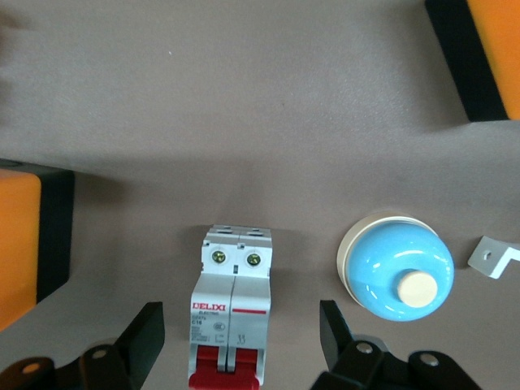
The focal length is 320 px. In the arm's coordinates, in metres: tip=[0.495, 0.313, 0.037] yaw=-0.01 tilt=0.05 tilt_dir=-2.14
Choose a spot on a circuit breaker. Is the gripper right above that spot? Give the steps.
Circuit breaker: at (232, 308)
Going straight down, the gripper lands at: (241, 310)
Gap right in the picture ≈ -0.001 m
Gap up in the picture ≈ 0.015 m
Picture right, in the arm's axes = (cos(yaw), sin(yaw)) = (cos(-0.01), sin(-0.01)) = (1.000, -0.010)
Picture up, in the arm's axes = (-sin(yaw), cos(yaw)) = (0.010, 1.000)
Move = gap right × picture right + gap up × picture up = -0.001 × (1.000, -0.010) + 0.015 × (0.010, 1.000) = (-0.001, 0.015) m
New position = tip + move = (0.495, 0.313) + (-0.001, 0.015) = (0.494, 0.328) m
Length of the move = √((-0.001)² + 0.015²) = 0.015 m
Lined up (within 0.02 m)? 0.015 < 0.02, so yes
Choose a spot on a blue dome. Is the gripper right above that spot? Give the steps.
Blue dome: at (395, 273)
Going straight down, the gripper lands at: (241, 310)
Gap right in the picture ≈ 0.080 m
Gap up in the picture ≈ 0.019 m
Picture right, in the arm's axes = (cos(yaw), sin(yaw)) = (cos(-0.01), sin(-0.01)) = (1.000, -0.010)
Picture up, in the arm's axes = (-sin(yaw), cos(yaw)) = (0.010, 1.000)
Move = gap right × picture right + gap up × picture up = 0.080 × (1.000, -0.010) + 0.019 × (0.010, 1.000) = (0.080, 0.018) m
New position = tip + move = (0.495, 0.313) + (0.080, 0.018) = (0.575, 0.331) m
Length of the move = √(0.080² + 0.018²) = 0.082 m
Lined up (within 0.02 m)? 0.082 ≥ 0.02, so no
